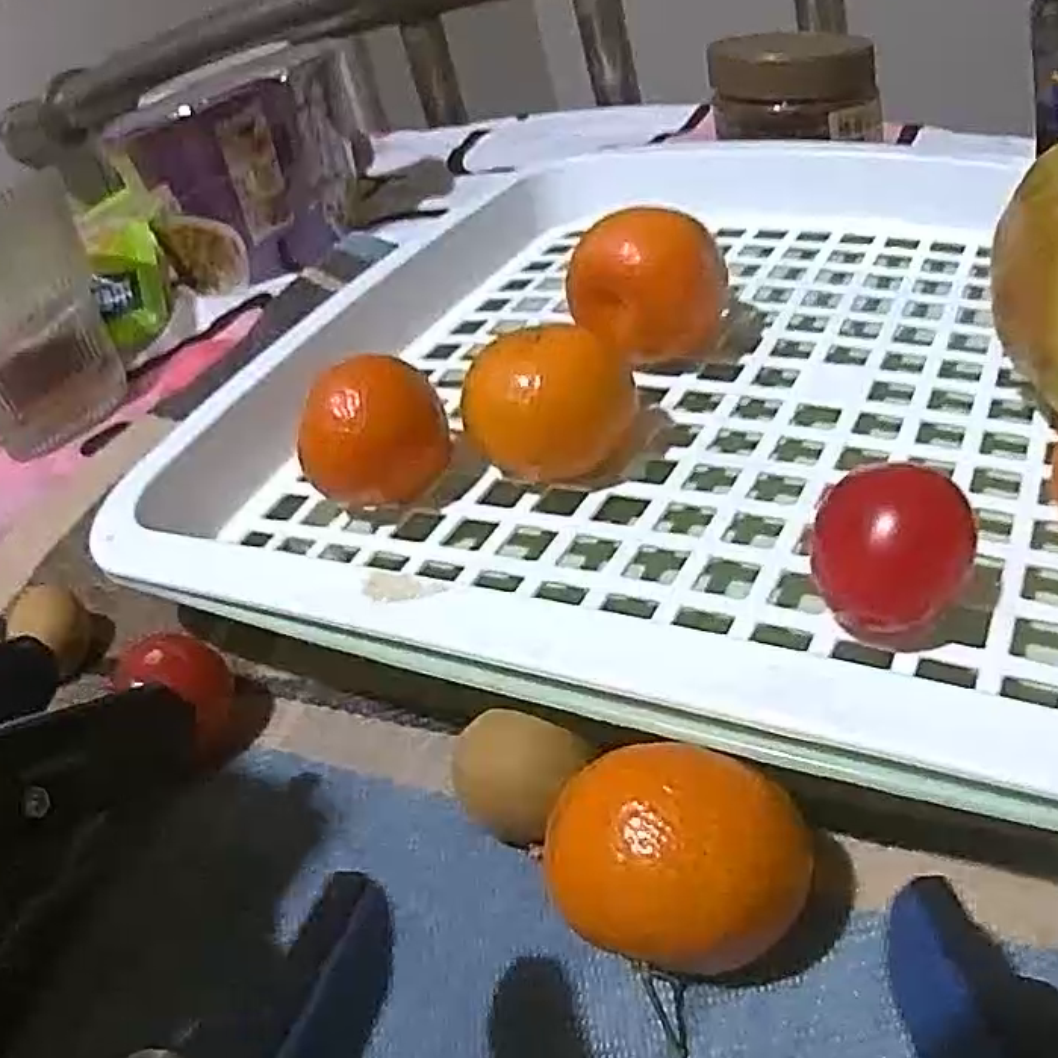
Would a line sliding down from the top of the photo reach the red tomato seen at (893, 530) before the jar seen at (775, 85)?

no

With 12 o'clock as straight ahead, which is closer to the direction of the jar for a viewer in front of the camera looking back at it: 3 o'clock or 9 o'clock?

9 o'clock

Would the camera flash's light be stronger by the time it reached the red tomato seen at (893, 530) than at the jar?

yes

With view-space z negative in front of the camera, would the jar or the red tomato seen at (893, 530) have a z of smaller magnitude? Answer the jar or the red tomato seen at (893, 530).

the red tomato

